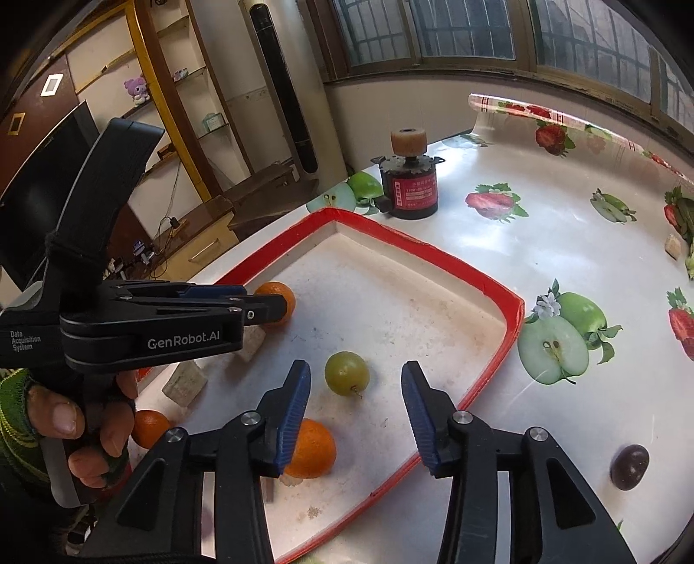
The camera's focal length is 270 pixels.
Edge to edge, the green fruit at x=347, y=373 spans 1.0 inches.
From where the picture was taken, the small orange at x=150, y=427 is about 5.2 inches away.
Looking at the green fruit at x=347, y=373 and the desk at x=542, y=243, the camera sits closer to the green fruit.
